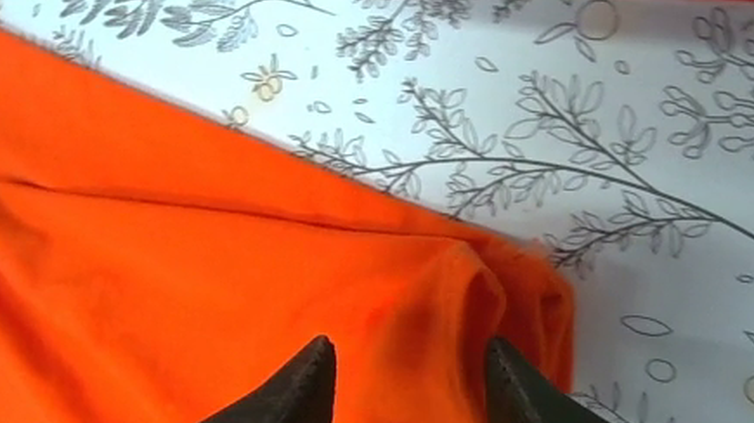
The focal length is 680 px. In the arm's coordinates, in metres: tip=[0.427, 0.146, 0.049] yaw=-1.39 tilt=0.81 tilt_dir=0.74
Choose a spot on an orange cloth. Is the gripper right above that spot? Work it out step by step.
Orange cloth: pixel (92, 264)
Going straight down, the gripper lands at: (452, 323)
Error right in the image ≈ -0.144 m
Error up in the image ≈ -0.001 m
Image right, in the arm's axes = (cos(yaw), sin(yaw)) = (cos(-1.39), sin(-1.39)) = (0.180, -0.984)
Image up, in the arm's axes = (-sin(yaw), cos(yaw)) = (0.984, 0.180)
Move = error right * image right + error up * image up = -0.144 * (0.180, -0.984) + (-0.001) * (0.984, 0.180) = (-0.027, 0.142) m
New position = tip + move = (0.427, 0.146) + (-0.027, 0.142) = (0.400, 0.288) m
Distance to move = sqrt((-0.027)^2 + 0.142^2) = 0.145 m
Lined up (within 0.02 m)? 0.145 >= 0.02, so no
